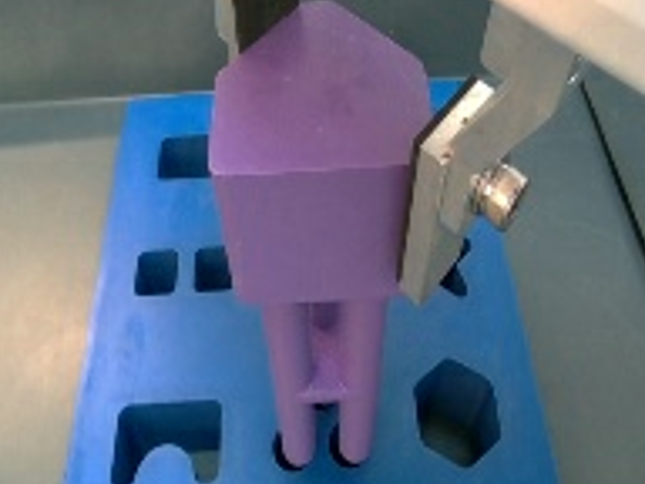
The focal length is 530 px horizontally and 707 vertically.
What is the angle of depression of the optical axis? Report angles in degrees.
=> ~50°
